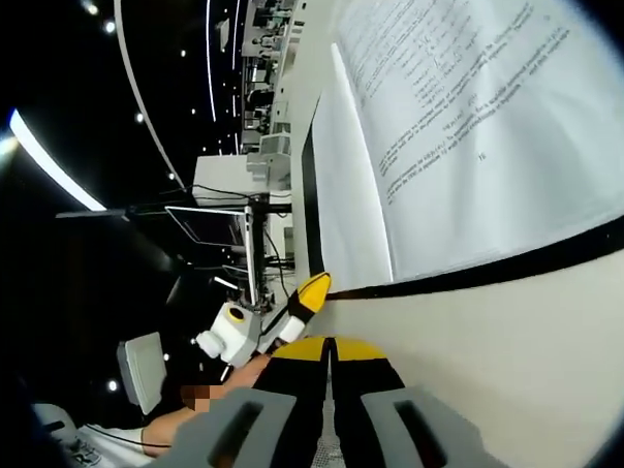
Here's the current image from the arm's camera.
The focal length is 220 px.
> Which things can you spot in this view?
Open book, table, gripper fingers, monitor, cables, ceiling lights
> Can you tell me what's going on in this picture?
A sideways wrist-camera view shows yellow-tipped gripper fingers near an open document on a pale table, with a monitor and other equipment in a dark-ceilinged room behind.
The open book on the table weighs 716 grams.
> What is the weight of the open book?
The open book weighs 716 grams.
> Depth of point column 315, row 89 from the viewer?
about 42.0 cm
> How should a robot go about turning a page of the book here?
Lift a single page gently by its edge and turn it slowly so the thin paper doesn't crease or tear.
